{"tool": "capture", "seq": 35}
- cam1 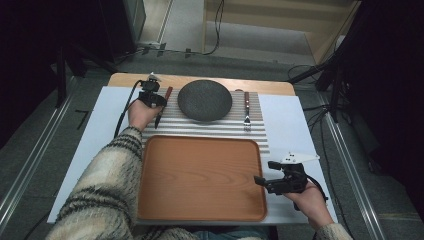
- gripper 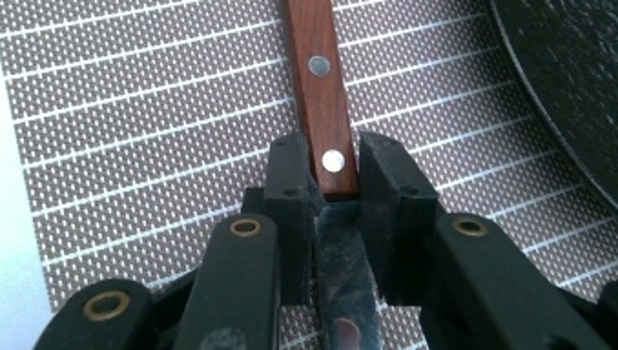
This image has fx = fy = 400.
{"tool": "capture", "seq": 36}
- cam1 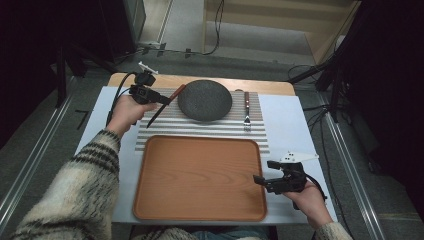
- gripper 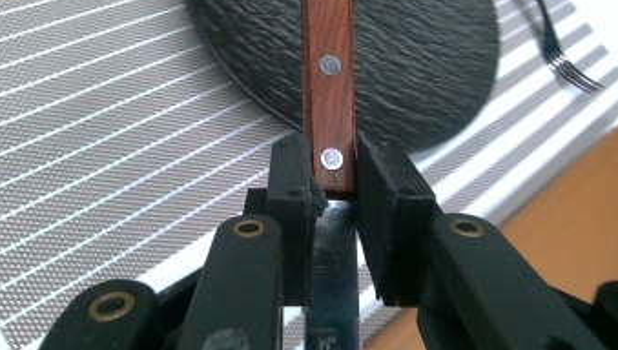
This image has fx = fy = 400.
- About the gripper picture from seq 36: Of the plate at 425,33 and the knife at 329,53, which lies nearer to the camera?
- The knife
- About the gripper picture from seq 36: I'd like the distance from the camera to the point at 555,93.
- Approximately 30.7 cm
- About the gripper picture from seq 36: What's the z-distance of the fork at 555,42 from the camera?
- Approximately 31.9 cm
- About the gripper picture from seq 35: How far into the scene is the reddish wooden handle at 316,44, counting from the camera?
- Approximately 9.9 cm
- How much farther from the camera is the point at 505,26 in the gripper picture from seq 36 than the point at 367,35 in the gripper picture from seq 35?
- 18.0 cm
